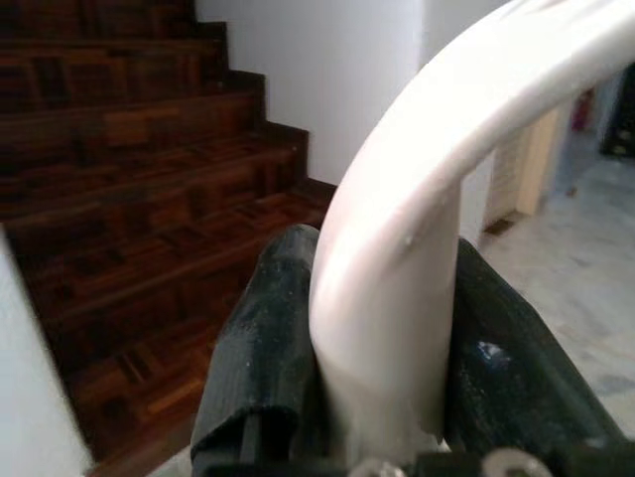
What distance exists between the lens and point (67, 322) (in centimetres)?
78.3

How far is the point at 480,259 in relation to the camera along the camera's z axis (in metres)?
0.081

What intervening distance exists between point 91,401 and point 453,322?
3.037ft

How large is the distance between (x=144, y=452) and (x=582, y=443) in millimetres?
892

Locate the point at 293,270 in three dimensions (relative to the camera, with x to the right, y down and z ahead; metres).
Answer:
(-0.004, 0.006, 0.068)

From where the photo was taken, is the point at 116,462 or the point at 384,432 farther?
the point at 116,462

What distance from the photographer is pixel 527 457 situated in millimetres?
60

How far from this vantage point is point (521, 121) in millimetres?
59

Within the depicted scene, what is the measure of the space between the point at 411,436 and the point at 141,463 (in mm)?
897

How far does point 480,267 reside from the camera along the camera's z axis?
2.80 inches

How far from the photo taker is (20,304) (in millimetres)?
537

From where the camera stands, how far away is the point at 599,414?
66mm

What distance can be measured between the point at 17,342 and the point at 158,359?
1.091 feet

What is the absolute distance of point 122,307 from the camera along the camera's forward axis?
0.840 meters

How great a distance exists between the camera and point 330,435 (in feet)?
0.199

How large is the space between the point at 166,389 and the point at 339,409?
0.865 meters

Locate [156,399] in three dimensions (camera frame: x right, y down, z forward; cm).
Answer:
(-32.5, 33.1, 79.9)

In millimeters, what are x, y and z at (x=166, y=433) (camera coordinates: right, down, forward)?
(-298, 390, 781)

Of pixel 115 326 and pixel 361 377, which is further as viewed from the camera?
pixel 115 326
